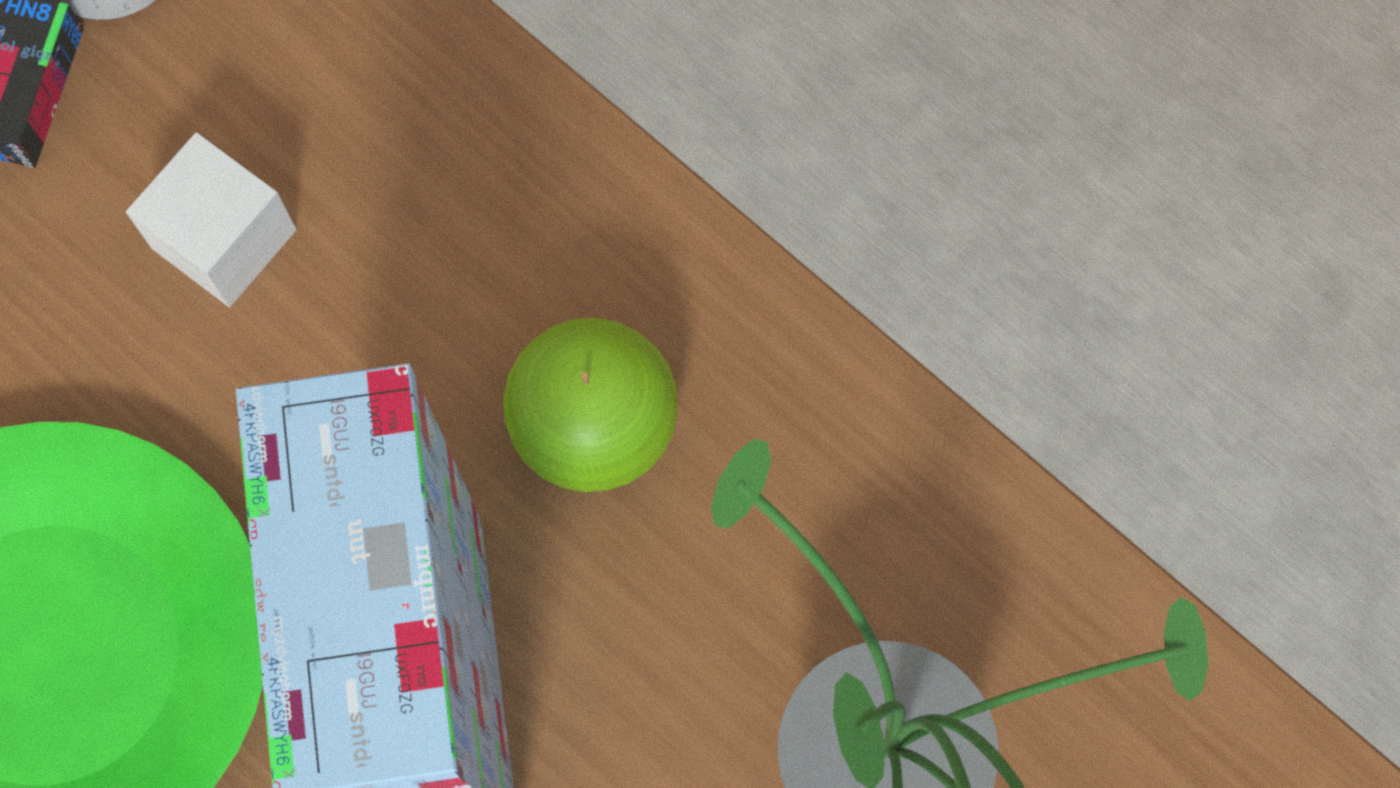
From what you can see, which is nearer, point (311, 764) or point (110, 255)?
point (311, 764)

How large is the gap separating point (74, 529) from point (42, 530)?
1.5cm

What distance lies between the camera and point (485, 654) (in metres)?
0.960

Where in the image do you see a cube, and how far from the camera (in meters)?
[212, 219], 1.035 meters

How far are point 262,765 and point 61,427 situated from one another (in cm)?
17.9

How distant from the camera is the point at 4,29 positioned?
108.5cm

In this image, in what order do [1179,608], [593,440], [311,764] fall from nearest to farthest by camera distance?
[311,764] → [1179,608] → [593,440]

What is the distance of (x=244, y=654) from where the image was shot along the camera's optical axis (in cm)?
100.9

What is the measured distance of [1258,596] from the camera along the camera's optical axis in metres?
1.781

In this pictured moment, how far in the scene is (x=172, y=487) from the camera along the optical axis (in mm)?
1031

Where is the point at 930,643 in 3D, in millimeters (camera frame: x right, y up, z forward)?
(103, -112, 1025)

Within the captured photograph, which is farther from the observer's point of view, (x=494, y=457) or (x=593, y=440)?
(x=494, y=457)

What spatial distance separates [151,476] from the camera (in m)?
1.033

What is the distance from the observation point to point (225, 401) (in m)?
1.061

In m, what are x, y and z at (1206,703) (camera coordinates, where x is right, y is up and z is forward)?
(0.225, -0.137, 1.016)

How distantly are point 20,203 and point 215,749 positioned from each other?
0.939 feet

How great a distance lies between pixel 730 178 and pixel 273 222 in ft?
2.835

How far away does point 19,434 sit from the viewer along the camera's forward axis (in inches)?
40.78
